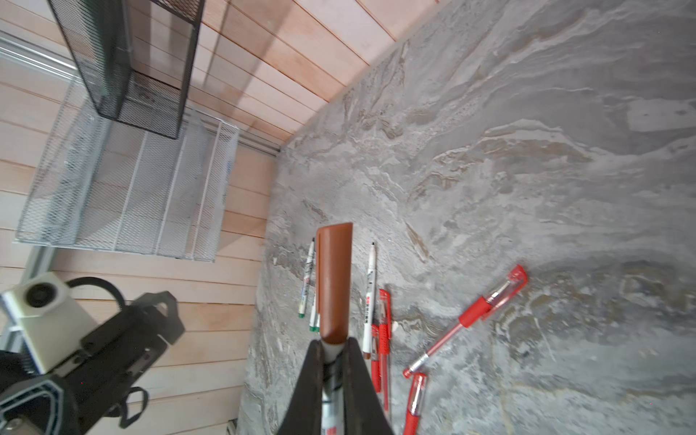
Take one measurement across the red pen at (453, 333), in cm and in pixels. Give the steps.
Real size: about 15.1 cm
Endpoints: (404, 376), (525, 272)
Size in the image = sqrt((525 - 404)^2 + (376 - 272)^2) = 160 px
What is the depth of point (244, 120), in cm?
69.5
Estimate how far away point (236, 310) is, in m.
0.69
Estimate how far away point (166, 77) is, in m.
0.54
